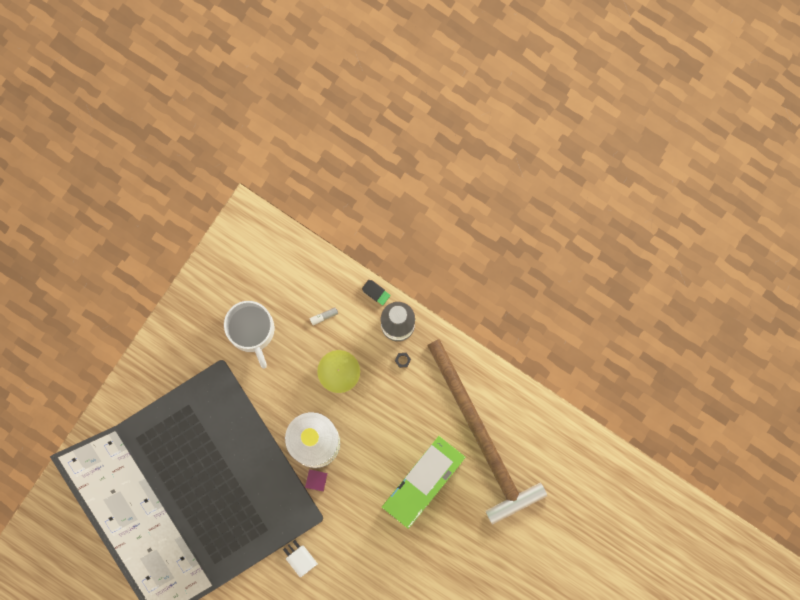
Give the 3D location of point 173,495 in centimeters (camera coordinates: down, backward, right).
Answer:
(34.5, -482.1, -39.9)

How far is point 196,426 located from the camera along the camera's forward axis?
4831 millimetres

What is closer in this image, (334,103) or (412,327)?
(412,327)

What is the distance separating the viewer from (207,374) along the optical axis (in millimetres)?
4840

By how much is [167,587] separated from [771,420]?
1460mm

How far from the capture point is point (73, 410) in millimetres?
5559

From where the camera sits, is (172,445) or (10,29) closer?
(172,445)

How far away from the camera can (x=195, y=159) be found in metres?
5.602

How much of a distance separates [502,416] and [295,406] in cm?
36.7

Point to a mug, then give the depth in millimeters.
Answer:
[249,328], 4855 millimeters

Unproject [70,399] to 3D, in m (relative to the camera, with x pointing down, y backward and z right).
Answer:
(0.202, -5.560, -0.670)

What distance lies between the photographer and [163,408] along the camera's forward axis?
4.835 m

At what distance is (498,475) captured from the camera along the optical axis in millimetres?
4814

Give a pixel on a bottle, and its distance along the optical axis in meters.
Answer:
[312, 440], 4.532 meters

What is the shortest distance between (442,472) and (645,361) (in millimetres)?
1045

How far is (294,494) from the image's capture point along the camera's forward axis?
15.822ft

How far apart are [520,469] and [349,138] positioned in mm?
1043

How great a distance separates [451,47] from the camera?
221.32 inches
